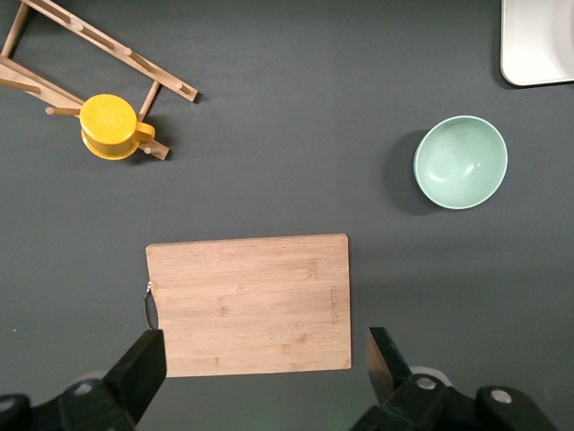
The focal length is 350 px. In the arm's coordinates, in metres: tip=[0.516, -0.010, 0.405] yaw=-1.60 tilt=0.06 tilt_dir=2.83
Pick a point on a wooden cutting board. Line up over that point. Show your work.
Wooden cutting board: at (256, 305)
Where the gripper would land: (287, 221)
Offset right in the image ≈ -0.057 m
Offset up in the image ≈ -0.142 m
Image right, in the arm's axes = (cos(yaw), sin(yaw)) = (cos(-1.60), sin(-1.60)) = (-0.029, -1.000)
Image up, in the arm's axes = (-sin(yaw), cos(yaw)) = (1.000, -0.029)
Move = offset right × image right + offset up × image up = -0.057 × (-0.029, -1.000) + (-0.142) × (1.000, -0.029) = (-0.140, 0.061) m
Goal = tip + move = (0.516, -0.010) + (-0.140, 0.061) = (0.376, 0.051) m
Distance to move = √((-0.140)² + 0.061²) = 0.153 m
Already lined up (within 0.02 m)? 0.153 ≥ 0.02, so no
